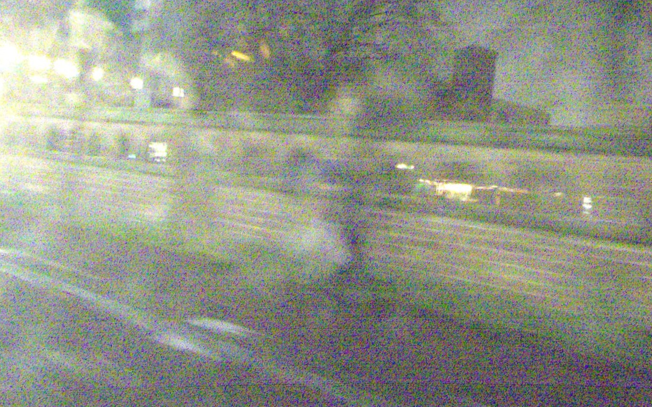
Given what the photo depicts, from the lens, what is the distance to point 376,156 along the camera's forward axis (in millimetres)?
7177

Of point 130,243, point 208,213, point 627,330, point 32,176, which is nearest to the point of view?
point 627,330

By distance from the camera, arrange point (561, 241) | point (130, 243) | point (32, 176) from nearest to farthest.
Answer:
point (561, 241), point (130, 243), point (32, 176)

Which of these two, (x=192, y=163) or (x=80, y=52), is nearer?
(x=192, y=163)

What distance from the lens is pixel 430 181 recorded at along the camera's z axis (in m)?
6.67

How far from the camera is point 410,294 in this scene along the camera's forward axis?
666cm

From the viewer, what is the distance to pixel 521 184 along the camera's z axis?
605cm

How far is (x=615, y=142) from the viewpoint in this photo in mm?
5265

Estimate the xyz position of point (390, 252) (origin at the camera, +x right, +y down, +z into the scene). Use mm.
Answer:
(846, 600, 6890)

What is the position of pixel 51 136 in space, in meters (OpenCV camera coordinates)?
(-5.87, -1.41, 12.56)

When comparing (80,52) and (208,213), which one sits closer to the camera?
(208,213)

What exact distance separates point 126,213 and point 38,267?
116 inches

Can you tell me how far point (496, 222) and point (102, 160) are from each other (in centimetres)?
833

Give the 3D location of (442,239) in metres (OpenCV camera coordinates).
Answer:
(1.44, 0.42, 6.48)

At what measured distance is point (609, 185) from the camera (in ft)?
17.3

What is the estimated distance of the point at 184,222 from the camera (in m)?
9.46

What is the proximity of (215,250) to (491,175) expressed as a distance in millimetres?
4720

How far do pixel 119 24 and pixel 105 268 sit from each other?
5.29 m

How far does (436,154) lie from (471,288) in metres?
1.63

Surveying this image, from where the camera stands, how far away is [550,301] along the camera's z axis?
222 inches

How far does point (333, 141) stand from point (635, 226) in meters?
3.99

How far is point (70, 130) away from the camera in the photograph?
11.8m

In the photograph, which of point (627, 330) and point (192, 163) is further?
point (192, 163)
